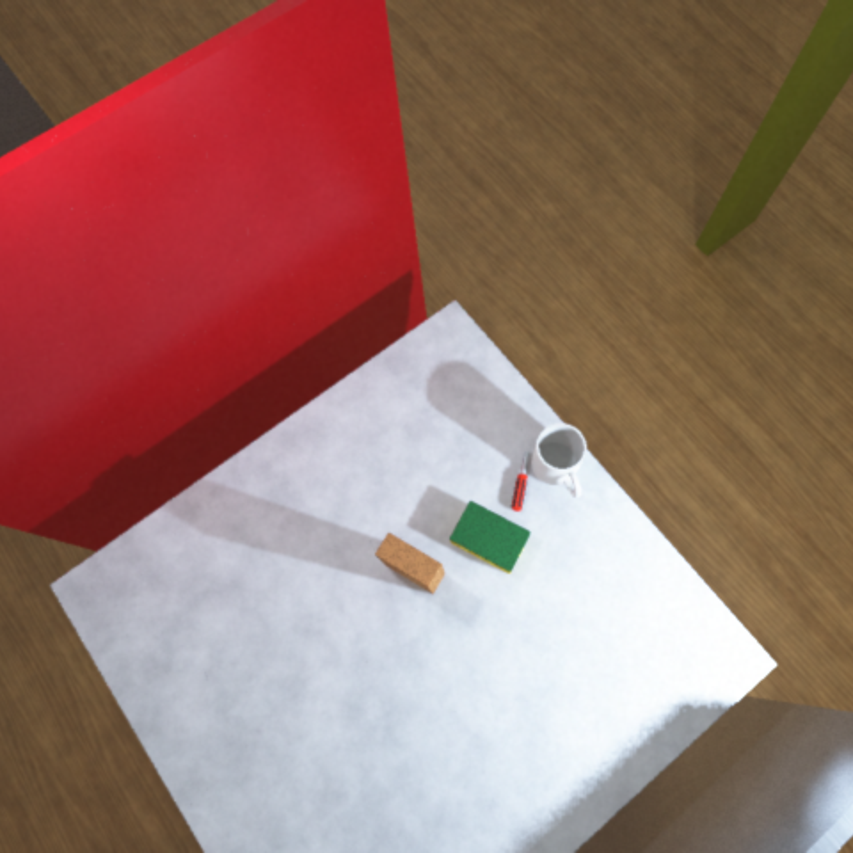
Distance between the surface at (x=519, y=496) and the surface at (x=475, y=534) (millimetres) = 100
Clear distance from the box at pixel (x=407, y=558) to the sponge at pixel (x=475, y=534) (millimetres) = 47
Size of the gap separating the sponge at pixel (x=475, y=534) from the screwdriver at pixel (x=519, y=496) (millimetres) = 22
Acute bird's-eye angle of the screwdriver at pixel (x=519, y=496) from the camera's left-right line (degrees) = 77
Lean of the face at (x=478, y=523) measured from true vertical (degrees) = 90
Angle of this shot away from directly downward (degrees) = 19
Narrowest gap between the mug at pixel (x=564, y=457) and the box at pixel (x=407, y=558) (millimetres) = 221
